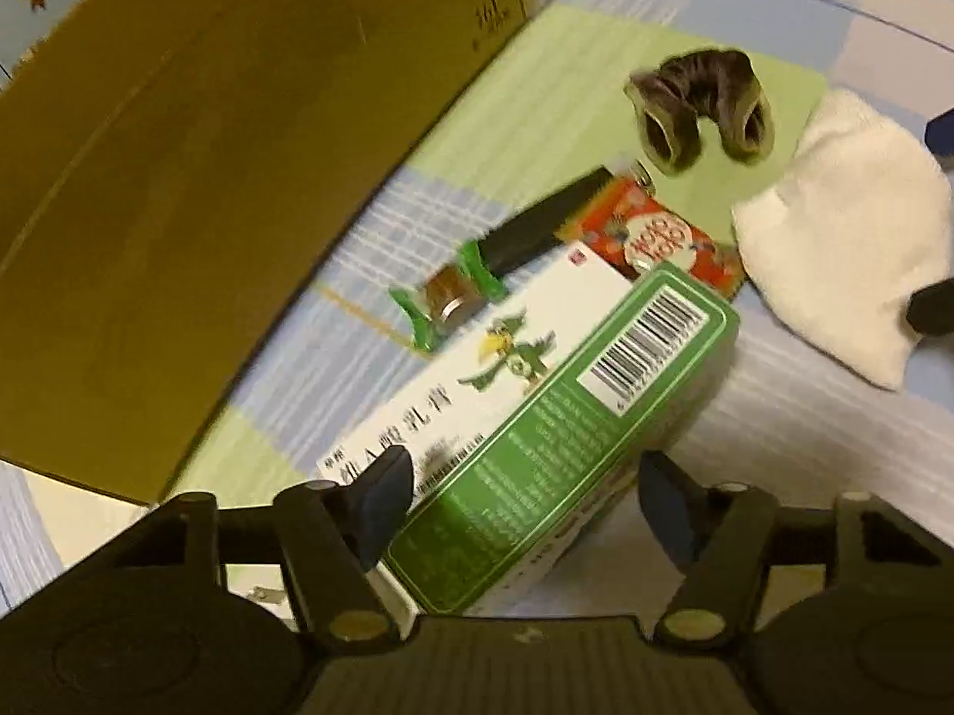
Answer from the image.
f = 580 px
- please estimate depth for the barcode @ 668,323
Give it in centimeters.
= 14.8
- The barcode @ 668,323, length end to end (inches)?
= 1.4
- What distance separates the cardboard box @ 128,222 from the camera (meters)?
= 0.160
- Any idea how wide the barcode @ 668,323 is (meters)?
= 0.015
